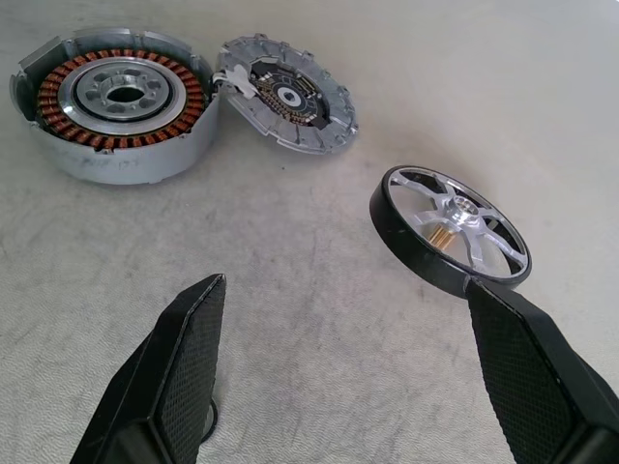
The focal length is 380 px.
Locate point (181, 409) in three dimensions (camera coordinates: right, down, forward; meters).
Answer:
(-0.023, 0.033, 0.069)

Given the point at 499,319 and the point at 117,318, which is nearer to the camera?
the point at 499,319

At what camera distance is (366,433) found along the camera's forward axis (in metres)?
0.156

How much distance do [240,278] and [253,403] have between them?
56 mm

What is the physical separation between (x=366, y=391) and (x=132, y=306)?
0.107 meters

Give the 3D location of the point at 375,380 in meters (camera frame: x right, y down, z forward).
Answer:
(0.032, 0.066, 0.170)

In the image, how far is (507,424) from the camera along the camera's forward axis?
0.079 metres

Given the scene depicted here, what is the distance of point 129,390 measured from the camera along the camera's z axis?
6.4 cm

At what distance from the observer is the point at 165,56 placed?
223 millimetres

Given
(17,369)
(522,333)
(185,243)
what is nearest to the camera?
(522,333)

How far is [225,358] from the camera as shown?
0.159m

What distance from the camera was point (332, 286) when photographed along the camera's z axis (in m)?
0.191

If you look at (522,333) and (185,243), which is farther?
(185,243)

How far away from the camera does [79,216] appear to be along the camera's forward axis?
0.180 meters

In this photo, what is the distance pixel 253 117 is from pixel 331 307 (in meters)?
0.109

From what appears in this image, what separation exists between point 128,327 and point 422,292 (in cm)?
14.4

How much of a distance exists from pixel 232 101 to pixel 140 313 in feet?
0.390

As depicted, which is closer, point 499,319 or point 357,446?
point 499,319

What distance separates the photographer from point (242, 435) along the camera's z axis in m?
0.145

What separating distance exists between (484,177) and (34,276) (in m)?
0.283

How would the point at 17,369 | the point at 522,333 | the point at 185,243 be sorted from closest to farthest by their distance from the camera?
the point at 522,333
the point at 17,369
the point at 185,243

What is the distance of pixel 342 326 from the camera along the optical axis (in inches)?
7.10

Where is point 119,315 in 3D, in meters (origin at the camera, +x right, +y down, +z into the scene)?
(-0.077, 0.035, 0.157)
